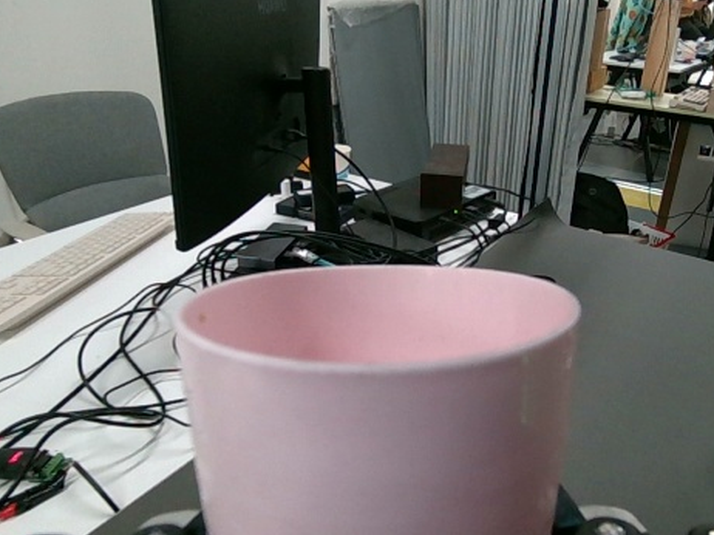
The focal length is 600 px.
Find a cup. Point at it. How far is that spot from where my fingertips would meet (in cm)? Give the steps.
Where the fingertips would meet: pixel (401, 495), depth ≈ 16.4 cm
Cup: pixel (380, 433), depth ≈ 8.0 cm
Ahead = object depth − fingertip depth = 8.0 − 16.4 = -8.4 cm
Right of the fingertips ≈ 0.2 cm
Down from the fingertips ≈ -4.0 cm
Total distance = √(ahead² + right² + down²) = √((-8.4)² + 0.2² + (-4.0)²) = 9.3 cm
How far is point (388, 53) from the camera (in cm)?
234.9
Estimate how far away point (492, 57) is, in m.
2.378
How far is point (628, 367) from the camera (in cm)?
78.9
